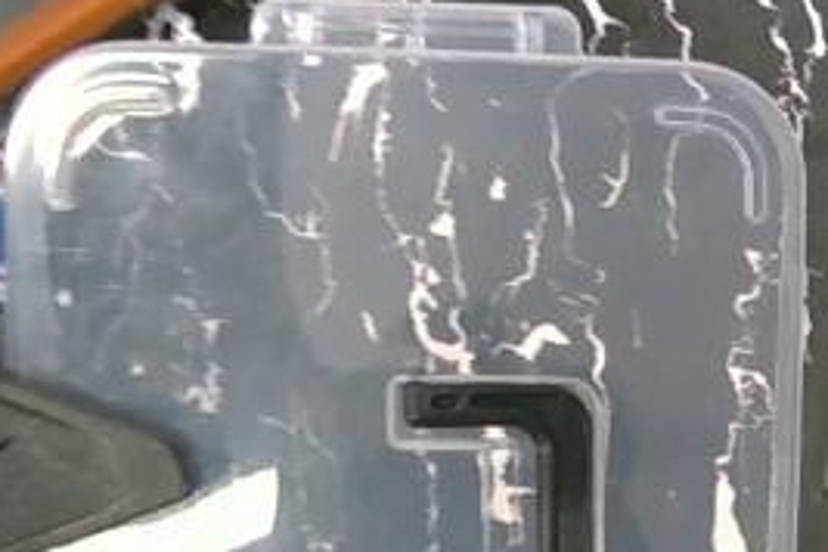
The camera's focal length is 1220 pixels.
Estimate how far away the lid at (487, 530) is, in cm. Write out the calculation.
True size ≈ 14.5 cm
Endpoints: (134, 530), (792, 530)
Size in the image = 792 - 134 = 658 px
Distance = focal length · true size / size in the image = 1220 · 14.5 / 658 = 26.9 cm
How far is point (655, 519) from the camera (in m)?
0.27
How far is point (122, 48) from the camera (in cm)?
24.2
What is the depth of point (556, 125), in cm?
26.2
